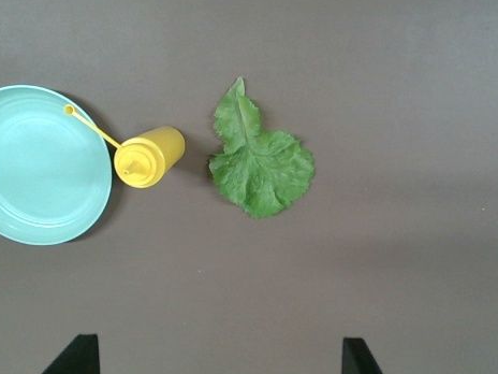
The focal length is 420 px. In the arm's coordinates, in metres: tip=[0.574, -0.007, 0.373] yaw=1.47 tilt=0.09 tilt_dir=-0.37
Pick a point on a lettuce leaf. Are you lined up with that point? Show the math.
Lettuce leaf: pixel (262, 171)
Going straight down, the gripper lands at: (247, 184)
Error right in the image ≈ 0.019 m
Error up in the image ≈ 0.016 m
Image right, in the arm's axes = (cos(yaw), sin(yaw)) = (cos(1.47), sin(1.47)) = (0.101, 0.995)
Image up, in the arm's axes = (-sin(yaw), cos(yaw)) = (-0.995, 0.101)
Move = error right * image right + error up * image up = 0.019 * (0.101, 0.995) + 0.016 * (-0.995, 0.101) = (-0.014, 0.021) m
Target = tip + move = (0.574, -0.007) + (-0.014, 0.021) = (0.560, 0.014) m
Distance to move = sqrt((-0.014)^2 + 0.021^2) = 0.025 m
Lined up (within 0.02 m)? 0.025 >= 0.02, so no
